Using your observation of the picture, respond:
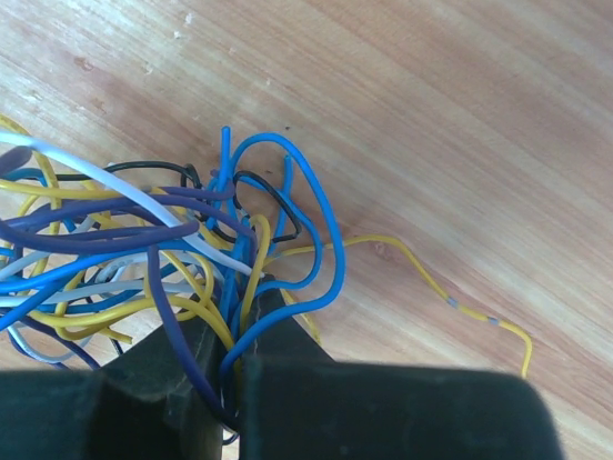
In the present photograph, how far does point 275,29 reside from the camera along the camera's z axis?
0.12 m

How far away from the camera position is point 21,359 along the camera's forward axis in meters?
0.17

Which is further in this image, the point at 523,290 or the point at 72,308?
the point at 523,290

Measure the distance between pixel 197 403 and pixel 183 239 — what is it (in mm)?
41

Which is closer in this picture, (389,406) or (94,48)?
(389,406)

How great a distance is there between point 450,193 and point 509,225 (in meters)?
0.02

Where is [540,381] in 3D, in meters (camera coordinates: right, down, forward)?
(0.079, 0.052, 0.171)

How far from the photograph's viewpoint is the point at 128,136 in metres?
0.13

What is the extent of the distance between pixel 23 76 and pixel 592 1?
0.464 feet

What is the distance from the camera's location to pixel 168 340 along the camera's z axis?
3.46 inches

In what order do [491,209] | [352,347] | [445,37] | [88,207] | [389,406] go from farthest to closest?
[352,347] → [491,209] → [445,37] → [88,207] → [389,406]

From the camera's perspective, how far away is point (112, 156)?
133mm

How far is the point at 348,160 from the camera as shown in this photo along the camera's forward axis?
0.436ft

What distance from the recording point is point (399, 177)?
13.5cm

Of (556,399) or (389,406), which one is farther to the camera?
(556,399)

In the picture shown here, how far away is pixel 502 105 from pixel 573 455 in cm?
14.1

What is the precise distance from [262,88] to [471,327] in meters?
0.10

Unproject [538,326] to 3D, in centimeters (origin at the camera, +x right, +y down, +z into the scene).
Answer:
(7.3, 3.0, 15.9)

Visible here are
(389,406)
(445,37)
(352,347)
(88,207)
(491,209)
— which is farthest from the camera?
(352,347)

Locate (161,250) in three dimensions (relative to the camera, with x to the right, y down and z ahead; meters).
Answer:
(-0.031, 0.004, 0.100)

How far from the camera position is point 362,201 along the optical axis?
13.9 centimetres

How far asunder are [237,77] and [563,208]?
9.6 cm

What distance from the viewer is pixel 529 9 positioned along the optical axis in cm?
11.4
